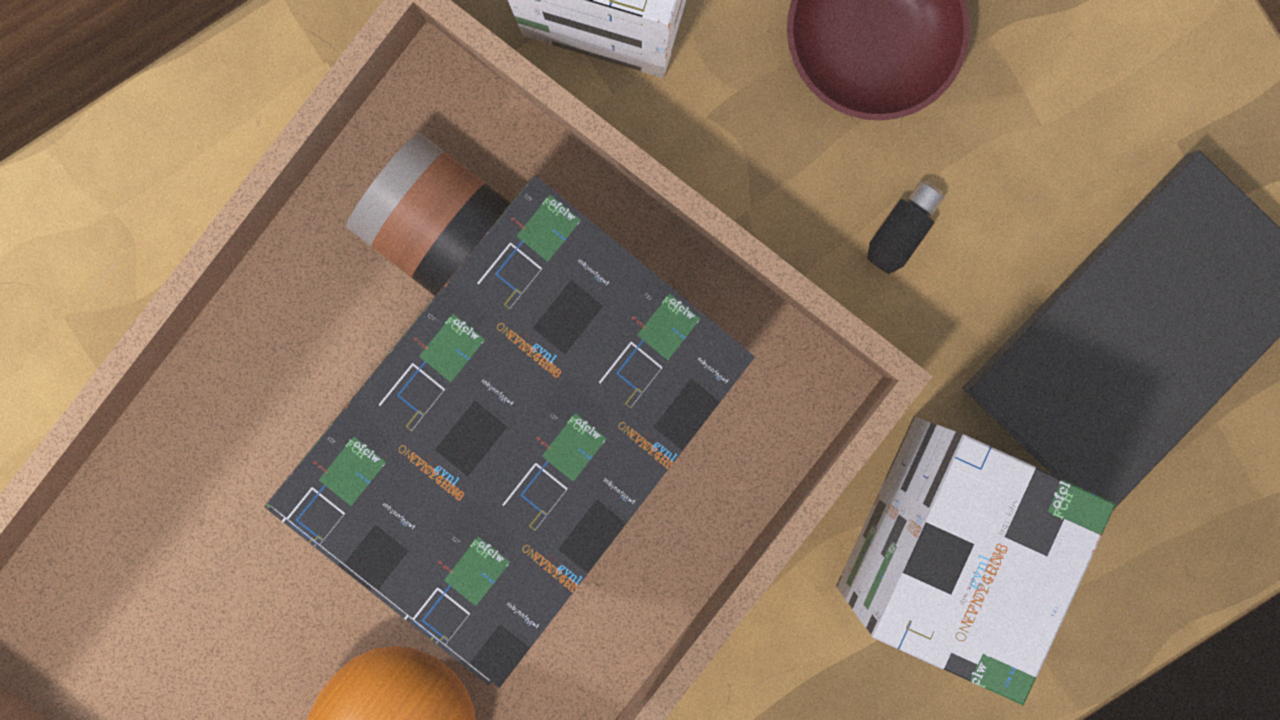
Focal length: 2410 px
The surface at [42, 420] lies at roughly 46 inches from the camera.
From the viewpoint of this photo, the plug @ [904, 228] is 45 inches away.
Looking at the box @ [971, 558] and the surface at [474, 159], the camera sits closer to the box @ [971, 558].
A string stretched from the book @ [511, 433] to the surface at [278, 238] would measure 7 inches.
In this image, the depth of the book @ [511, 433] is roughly 41 inches.
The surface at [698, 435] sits 46 inches from the camera.
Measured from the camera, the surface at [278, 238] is 46 inches away.
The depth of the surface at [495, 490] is 41 inches.
